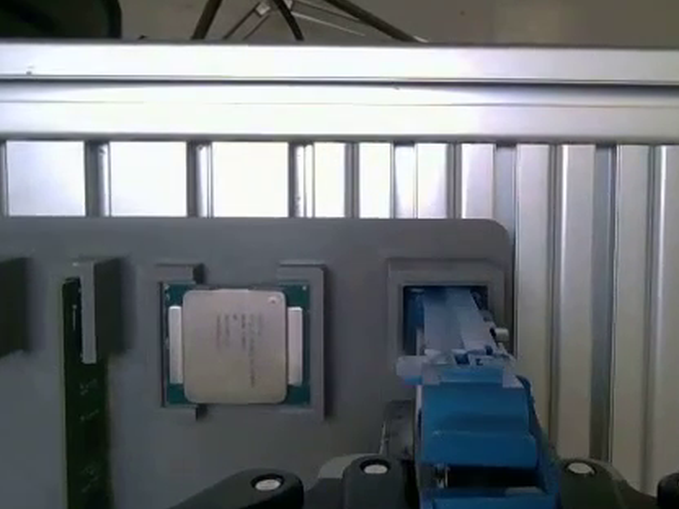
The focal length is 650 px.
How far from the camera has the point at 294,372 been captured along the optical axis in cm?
24.1

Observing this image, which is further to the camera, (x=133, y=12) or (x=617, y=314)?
(x=133, y=12)

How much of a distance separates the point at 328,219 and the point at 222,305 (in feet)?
0.162

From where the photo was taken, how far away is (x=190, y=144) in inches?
10.37

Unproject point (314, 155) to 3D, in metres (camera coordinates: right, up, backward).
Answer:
(-0.010, 0.040, -0.261)

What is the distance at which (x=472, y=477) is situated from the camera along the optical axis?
0.371 feet

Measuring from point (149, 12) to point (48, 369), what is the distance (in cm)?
94.5

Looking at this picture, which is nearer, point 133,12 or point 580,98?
point 580,98

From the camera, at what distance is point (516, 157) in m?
0.254

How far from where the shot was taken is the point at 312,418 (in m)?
0.244

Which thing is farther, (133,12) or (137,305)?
(133,12)

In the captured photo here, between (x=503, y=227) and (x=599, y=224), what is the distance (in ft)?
0.130

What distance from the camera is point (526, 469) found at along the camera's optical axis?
112mm

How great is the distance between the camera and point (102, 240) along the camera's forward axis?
25.3cm

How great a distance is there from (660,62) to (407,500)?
0.217 meters

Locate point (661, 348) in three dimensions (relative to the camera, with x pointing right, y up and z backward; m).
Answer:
(0.131, -0.038, -0.253)

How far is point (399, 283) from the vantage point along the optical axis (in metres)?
0.223

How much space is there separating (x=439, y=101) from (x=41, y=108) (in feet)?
0.514

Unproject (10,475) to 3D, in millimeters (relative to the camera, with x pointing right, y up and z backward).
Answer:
(-120, -81, -253)

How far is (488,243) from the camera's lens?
0.772 feet

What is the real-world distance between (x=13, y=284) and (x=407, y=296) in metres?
0.141
